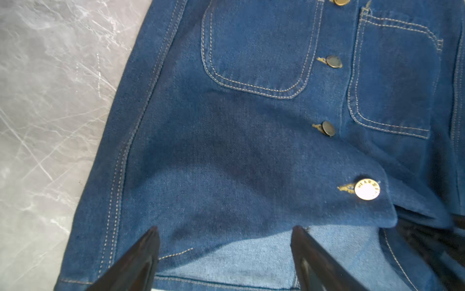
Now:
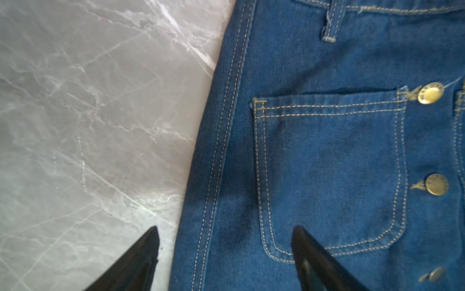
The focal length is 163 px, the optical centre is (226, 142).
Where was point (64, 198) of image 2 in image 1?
[82, 100]
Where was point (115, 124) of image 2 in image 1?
[127, 46]
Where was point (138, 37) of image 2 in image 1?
out of view
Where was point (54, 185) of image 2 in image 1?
[74, 89]
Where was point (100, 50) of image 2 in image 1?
out of view
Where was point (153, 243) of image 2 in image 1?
on the gripper
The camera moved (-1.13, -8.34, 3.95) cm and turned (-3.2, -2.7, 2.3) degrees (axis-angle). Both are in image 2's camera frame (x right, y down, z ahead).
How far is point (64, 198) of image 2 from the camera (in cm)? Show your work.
In image 1: (82, 100)
Lens distortion: small
With the camera's turn undone = (82, 100) rotated by (3.2, 2.7, -2.3) degrees = (91, 98)
Shift in y = 98 - 198 = -100 px
Pixels from centre = 98 - 142 = -44 px
Depth = (focal length * move down - pixels from centre * move ahead) / shift = (163 * (-8.34) - (-44) * 3.95) / (-100) = (-1359.42 - (-173.8)) / (-100) = -1185.62 / (-100) = 11.9 cm
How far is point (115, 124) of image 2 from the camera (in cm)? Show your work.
In image 1: (127, 46)
Lens distortion: small, but non-square pixels can throw off triangulation
Estimated depth: about 12.7 cm
